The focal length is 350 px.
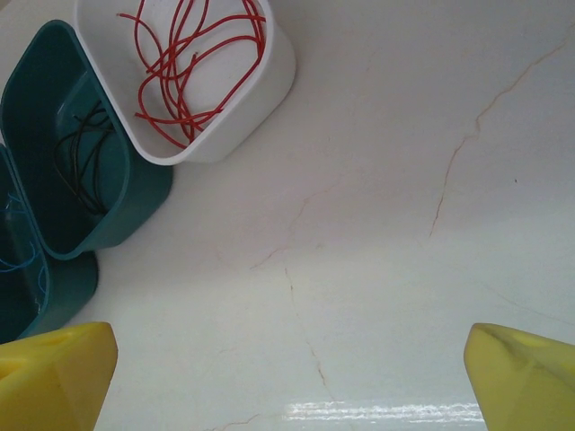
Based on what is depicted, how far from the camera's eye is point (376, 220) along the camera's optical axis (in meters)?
0.27

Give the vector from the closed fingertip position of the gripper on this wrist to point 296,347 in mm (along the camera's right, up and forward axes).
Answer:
(8, -79, 208)

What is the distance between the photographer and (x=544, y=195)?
22.3cm

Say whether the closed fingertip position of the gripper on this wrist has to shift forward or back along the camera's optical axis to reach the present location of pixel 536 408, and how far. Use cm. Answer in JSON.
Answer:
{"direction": "back", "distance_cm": 2.4}

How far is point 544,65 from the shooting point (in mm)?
225

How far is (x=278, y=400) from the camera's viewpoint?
0.31 m

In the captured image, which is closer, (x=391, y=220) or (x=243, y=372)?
(x=391, y=220)

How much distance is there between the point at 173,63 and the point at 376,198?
0.844 feet

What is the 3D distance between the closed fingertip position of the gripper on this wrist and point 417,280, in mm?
191

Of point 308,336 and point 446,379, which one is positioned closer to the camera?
point 446,379

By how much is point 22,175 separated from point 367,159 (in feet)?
1.26

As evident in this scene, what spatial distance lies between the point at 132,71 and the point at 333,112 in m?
0.23

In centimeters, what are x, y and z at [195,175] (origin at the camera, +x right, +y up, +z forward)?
(-9.2, 4.1, 36.0)

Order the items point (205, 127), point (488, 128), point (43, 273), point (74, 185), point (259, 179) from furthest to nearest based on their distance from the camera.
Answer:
1. point (43, 273)
2. point (74, 185)
3. point (205, 127)
4. point (259, 179)
5. point (488, 128)

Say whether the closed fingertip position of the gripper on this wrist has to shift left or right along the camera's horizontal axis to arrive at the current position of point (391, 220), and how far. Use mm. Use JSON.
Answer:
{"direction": "right", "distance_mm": 79}

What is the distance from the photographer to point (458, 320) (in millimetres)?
245

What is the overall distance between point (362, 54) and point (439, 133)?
90 mm

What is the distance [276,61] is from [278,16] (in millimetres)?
89

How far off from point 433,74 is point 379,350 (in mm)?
210

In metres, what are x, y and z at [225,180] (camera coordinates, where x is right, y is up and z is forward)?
(-0.058, 0.034, 0.342)

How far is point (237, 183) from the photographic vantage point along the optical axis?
0.34 m

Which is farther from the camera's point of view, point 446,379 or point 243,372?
point 243,372

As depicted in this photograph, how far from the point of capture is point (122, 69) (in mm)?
367

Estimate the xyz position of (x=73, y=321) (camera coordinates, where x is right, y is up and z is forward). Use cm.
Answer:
(-27.2, -13.6, 44.9)

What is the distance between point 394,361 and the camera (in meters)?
0.26

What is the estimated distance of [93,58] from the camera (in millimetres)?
343

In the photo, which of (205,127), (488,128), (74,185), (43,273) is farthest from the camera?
(43,273)
